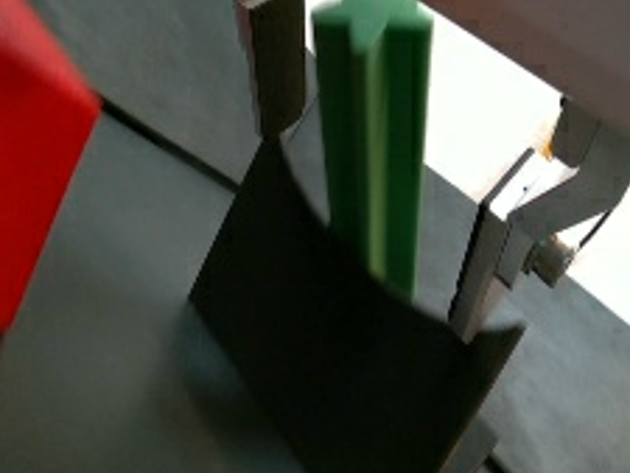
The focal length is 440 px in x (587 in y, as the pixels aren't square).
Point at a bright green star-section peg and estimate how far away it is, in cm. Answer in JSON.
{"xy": [373, 46], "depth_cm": 11.5}
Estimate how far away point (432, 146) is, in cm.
63.0
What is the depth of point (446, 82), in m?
0.641
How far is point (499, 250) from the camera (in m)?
0.105
